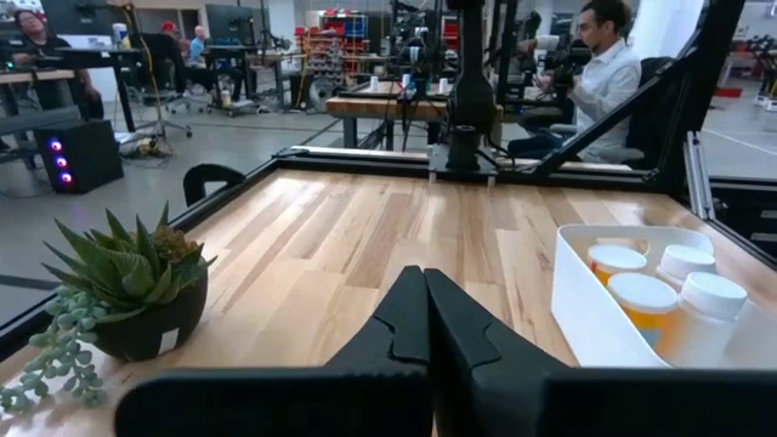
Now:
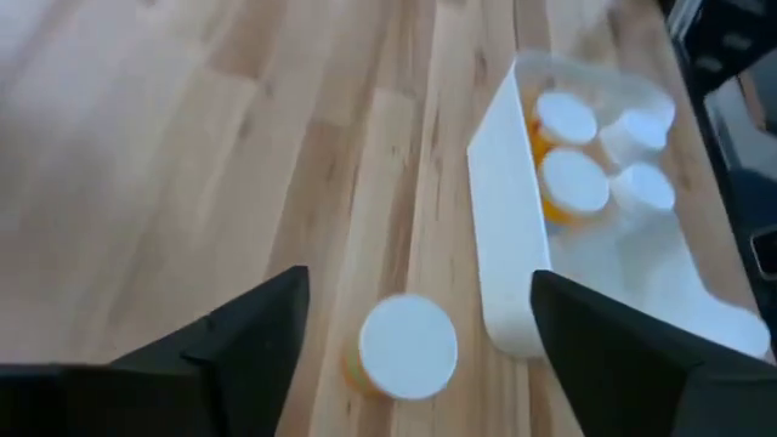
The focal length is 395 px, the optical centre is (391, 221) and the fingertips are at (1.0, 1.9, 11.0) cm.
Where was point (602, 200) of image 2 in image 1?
[674, 298]
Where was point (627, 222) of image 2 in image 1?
[713, 318]
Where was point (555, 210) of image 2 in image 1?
[637, 313]
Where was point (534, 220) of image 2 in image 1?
[625, 327]
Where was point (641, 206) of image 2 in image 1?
[714, 300]
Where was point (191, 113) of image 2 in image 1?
[337, 310]
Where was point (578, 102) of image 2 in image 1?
[624, 247]
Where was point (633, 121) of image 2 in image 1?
[677, 251]
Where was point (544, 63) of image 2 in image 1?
[582, 228]
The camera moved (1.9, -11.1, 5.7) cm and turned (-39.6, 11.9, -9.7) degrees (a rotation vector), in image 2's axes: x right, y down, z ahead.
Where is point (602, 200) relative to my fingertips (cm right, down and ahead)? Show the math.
Match in image 1: (674, 298)
Lens distortion: small
Corrected for the turn = (674, 298) rotated by (39.6, -11.9, 9.7) degrees = (585, 56)
Disparity in y = 56 − 200 = -144 px
Pixels from centre = 56 − 221 = -165 px
Depth = (focal length × move down − pixels from centre × move ahead) / disparity = (395 × (-11.1) − (-165) × 5.7) / (-144) = (-4384.5 − (-940.5)) / (-144) = -3444 / (-144) = 23.9 cm
Right of the camera ≈ 12.9 cm
Down from the camera ≈ -1.2 cm
From the fingertips = (right, down, depth) − fingertips = (12.9, -1.2, 23.9) − (1.0, 1.9, 11.0) = (11.9, -3.1, 12.9) cm
Between the fingers? no
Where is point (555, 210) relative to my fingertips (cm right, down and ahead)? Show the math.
Match in image 1: (637, 313)
Lens distortion: small
Corrected for the turn = (637, 313) rotated by (39.6, -11.9, 9.7) degrees = (548, 64)
Disparity in y = 64 − 210 = -146 px
Pixels from centre = 64 − 221 = -157 px
Depth = (focal length × move down − pixels from centre × move ahead) / disparity = (395 × (-11.1) − (-157) × 5.7) / (-146) = (-4384.5 − (-894.9)) / (-146) = -3489.6 / (-146) = 23.9 cm
Right of the camera = (x − centre x) × depth / focal length = (555 − 391) × 23.9 / 395 = 9.9 cm
Down from the camera = (y − centre y) × depth / focal length = (210 − 221) × 23.9 / 395 = -0.7 cm
From the fingertips = (right, down, depth) − fingertips = (9.9, -0.7, 23.9) − (1.0, 1.9, 11.0) = (8.9, -2.6, 12.9) cm
Between the fingers? no
